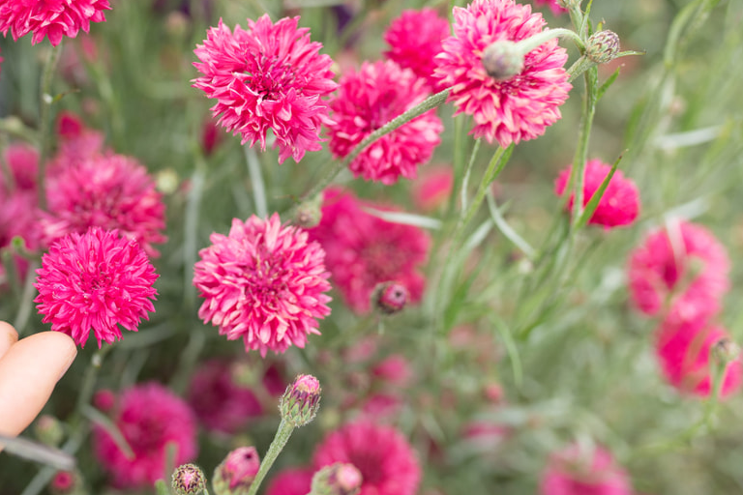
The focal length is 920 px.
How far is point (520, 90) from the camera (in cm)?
27.8
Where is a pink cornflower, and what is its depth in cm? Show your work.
Position in the image: (509, 95)
Edges: (472, 1), (533, 138)
Size in pixels = √((533 - 472)² + (138 - 1)²) = 150 px
Physical size ≈ 4.5 cm
Distance from the camera = focal length · physical size / size in pixels = 920 · 4.5 / 150 = 27.6 cm
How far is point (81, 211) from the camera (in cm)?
35.6
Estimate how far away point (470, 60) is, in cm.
27.2
